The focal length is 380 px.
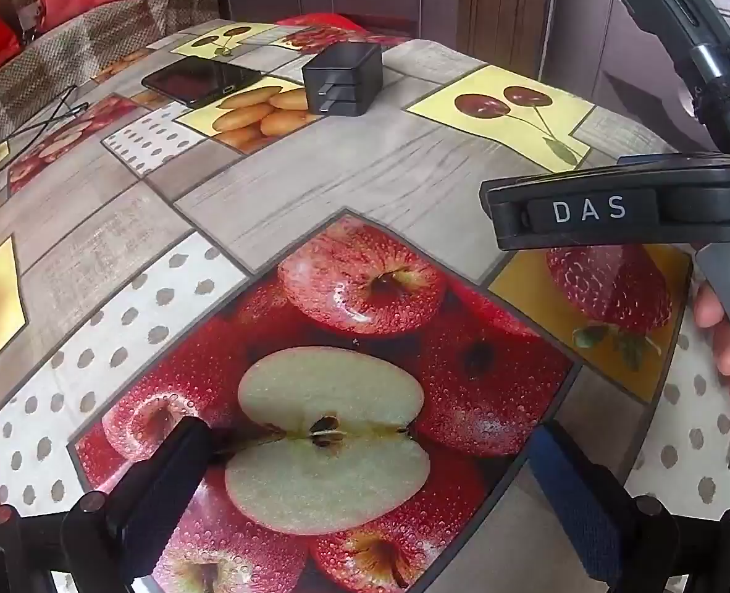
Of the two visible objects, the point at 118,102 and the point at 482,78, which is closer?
the point at 482,78

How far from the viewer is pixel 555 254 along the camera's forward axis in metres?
0.15

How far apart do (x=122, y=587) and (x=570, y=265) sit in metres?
0.18

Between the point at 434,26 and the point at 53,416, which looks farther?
the point at 434,26

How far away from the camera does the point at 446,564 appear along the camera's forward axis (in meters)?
0.09

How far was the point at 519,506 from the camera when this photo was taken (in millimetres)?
94

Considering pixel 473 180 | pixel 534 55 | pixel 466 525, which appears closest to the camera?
pixel 466 525

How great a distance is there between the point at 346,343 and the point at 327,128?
15.7cm

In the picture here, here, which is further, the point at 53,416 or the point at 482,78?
the point at 482,78

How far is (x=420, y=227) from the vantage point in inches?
6.47

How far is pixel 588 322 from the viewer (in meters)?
0.13

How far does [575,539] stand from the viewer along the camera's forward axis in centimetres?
6.7

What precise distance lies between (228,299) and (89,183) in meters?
0.18

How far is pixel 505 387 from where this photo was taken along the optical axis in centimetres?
11.8

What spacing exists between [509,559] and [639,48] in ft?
1.80

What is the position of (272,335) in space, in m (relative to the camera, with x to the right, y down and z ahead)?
(-0.033, 0.014, 0.133)

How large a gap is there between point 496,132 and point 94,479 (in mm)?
271

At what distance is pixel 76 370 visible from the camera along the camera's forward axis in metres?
0.13

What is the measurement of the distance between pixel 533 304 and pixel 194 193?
0.585ft

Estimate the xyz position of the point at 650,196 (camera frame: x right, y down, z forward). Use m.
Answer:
(0.076, -0.028, 0.078)

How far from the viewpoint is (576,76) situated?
0.42 meters

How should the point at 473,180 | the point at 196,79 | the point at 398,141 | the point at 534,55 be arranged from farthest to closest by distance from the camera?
the point at 534,55 > the point at 196,79 > the point at 398,141 > the point at 473,180

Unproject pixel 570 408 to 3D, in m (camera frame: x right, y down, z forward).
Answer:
(0.069, 0.037, 0.111)
